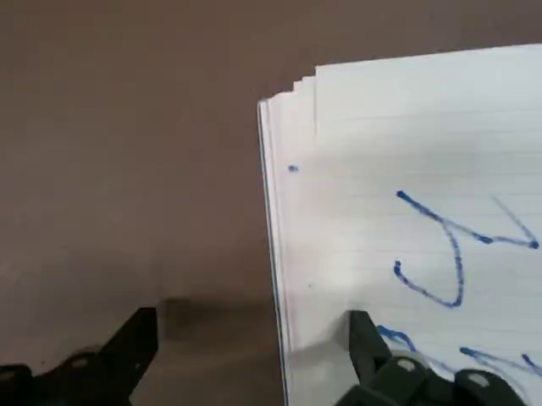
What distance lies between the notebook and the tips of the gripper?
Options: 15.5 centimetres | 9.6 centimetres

9.6 centimetres

